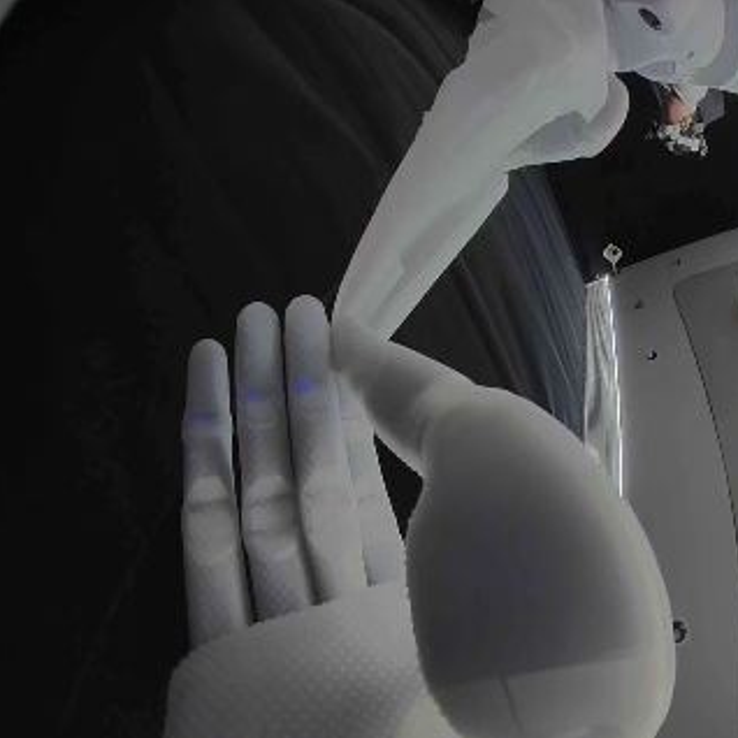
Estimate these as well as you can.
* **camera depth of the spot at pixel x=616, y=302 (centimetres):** 194.5
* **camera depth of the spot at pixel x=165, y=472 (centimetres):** 31.9
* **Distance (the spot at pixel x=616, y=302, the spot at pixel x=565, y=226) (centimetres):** 65.6
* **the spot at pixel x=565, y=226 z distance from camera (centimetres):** 218.3
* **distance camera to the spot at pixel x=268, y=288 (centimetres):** 45.8
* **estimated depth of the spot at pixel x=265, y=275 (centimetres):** 46.1
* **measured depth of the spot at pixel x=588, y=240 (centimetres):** 218.2
